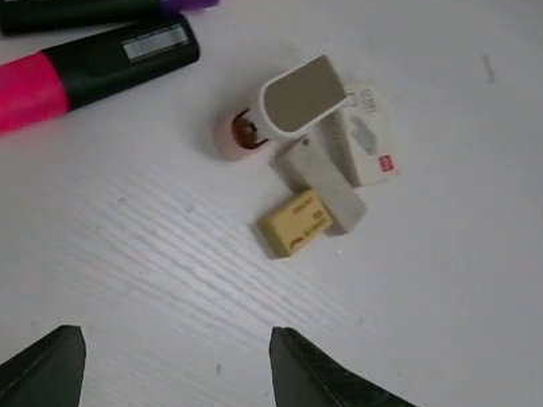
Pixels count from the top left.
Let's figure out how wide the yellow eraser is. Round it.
My estimate is 2 cm.
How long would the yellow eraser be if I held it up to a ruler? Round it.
3 cm end to end.
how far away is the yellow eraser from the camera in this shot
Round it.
Roughly 26 cm from the viewpoint.
